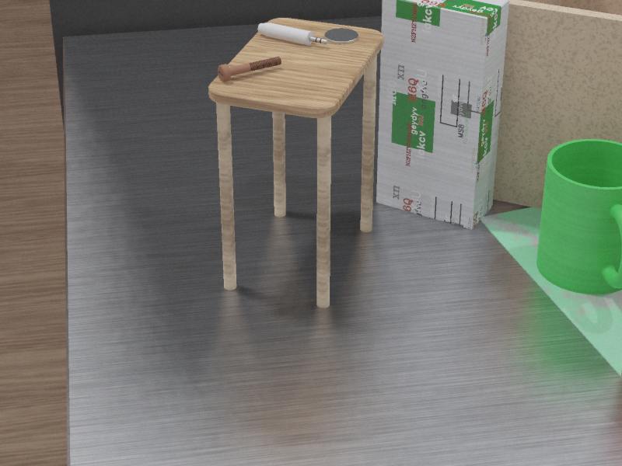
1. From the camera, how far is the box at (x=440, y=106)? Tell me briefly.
The box at (x=440, y=106) sits about 1011 millimetres away.
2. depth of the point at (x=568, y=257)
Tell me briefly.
Roughly 964 millimetres.
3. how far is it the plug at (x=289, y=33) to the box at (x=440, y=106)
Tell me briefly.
They're about 137 millimetres apart.
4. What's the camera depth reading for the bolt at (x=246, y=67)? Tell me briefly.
902 millimetres.
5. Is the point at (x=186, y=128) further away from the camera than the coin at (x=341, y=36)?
yes
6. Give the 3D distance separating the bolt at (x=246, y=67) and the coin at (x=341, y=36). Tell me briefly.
About 93 millimetres.
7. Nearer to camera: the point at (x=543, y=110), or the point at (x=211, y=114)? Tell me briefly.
Should be the point at (x=543, y=110).
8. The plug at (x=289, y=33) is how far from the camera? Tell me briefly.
It's roughly 950 millimetres from the lens.
